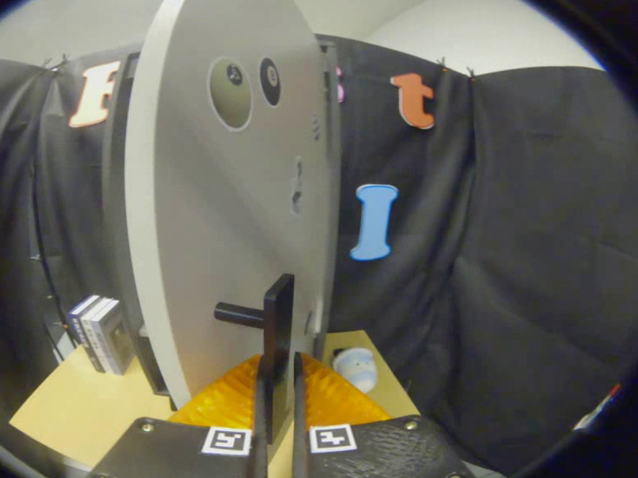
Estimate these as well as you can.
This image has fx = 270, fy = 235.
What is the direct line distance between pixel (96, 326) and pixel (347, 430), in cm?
Best guess: 76.2 cm.
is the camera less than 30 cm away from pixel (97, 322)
no
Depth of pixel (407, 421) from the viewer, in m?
Close to 0.069 m.
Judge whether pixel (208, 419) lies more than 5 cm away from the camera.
yes
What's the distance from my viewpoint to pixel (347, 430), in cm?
Looks like 6.7 cm.
